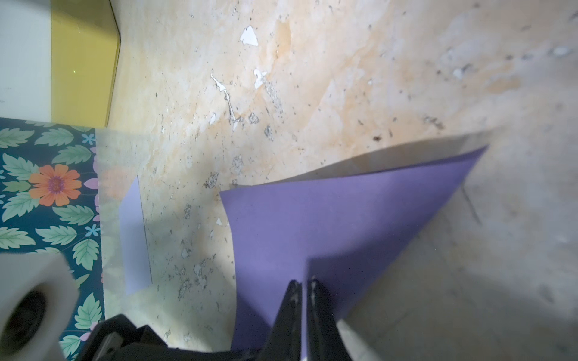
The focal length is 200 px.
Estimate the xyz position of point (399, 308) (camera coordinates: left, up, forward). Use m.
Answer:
(-0.039, -0.048, 0.078)

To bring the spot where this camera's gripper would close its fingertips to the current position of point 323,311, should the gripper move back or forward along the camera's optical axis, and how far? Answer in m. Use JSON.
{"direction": "back", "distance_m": 0.022}

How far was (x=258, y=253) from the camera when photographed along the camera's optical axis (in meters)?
0.123

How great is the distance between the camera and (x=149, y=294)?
0.275 metres

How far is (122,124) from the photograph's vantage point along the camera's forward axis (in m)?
0.355

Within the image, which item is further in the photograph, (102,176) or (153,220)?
(102,176)

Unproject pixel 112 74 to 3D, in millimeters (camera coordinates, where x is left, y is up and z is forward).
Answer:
(347, 177, 377)

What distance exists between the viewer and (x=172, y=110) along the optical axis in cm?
21.4

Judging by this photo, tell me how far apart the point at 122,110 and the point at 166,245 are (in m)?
0.268

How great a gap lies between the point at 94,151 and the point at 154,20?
58.8 centimetres

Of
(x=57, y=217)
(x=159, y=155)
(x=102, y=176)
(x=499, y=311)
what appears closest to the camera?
(x=499, y=311)

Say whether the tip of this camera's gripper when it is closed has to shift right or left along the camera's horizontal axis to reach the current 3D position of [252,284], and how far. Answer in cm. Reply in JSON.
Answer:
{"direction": "left", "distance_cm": 2.9}

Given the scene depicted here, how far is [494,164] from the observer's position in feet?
0.199

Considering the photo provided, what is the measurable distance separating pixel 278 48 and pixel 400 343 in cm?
14.3

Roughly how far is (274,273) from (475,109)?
11.1 centimetres

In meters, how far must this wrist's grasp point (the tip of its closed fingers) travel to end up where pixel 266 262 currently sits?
0.030

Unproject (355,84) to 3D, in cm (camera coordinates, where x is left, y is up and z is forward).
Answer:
(-2.5, 3.7, 8.7)

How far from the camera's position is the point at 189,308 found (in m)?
0.195

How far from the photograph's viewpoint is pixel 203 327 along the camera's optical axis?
17.8 cm

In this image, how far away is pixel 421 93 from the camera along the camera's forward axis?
2.85 inches

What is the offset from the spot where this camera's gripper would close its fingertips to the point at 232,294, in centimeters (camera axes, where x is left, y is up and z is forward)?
(4.9, -3.1, 5.4)

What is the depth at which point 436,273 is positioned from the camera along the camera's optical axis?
0.070 m

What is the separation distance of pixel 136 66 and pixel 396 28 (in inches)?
14.33

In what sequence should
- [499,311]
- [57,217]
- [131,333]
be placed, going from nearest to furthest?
1. [499,311]
2. [131,333]
3. [57,217]

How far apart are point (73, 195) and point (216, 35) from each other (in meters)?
0.712

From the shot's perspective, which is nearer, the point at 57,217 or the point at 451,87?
the point at 451,87
